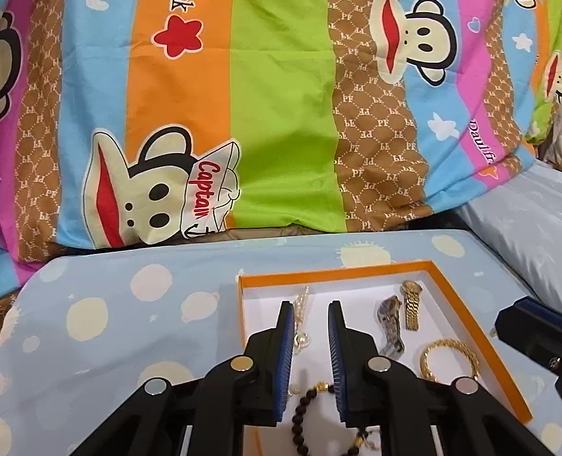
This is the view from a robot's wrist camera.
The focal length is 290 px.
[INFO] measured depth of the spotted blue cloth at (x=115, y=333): 21.9 cm
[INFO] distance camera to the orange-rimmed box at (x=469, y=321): 21.6 cm
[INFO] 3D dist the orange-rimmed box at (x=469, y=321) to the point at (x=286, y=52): 39.7 cm
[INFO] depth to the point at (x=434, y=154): 39.7 cm
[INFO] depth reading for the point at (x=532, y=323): 8.2 cm
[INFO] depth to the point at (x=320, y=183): 37.0 cm
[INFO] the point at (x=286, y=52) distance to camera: 34.4 cm
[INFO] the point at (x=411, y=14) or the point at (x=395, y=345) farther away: the point at (x=411, y=14)
